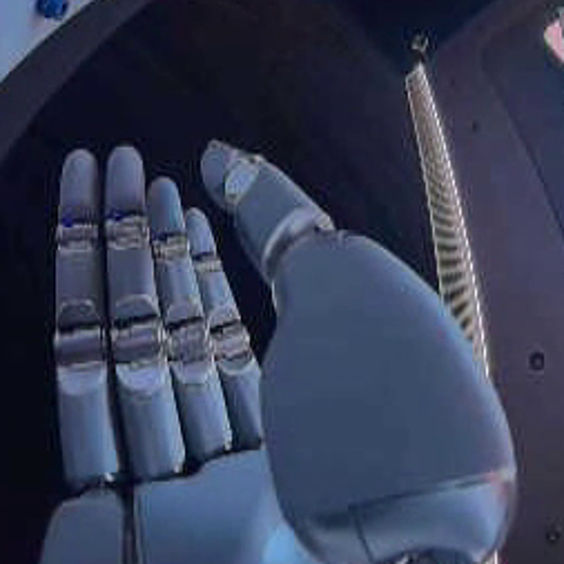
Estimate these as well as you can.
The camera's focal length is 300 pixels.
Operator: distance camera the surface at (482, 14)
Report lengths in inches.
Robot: about 70.6 inches
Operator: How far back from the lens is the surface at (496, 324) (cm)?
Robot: about 145.6 centimeters
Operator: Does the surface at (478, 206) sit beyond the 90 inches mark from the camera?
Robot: no
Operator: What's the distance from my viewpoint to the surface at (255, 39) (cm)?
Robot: about 120.5 centimeters
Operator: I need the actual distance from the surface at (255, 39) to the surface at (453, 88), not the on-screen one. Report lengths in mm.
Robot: about 1775 millimeters
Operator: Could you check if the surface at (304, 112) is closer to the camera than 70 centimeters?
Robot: no
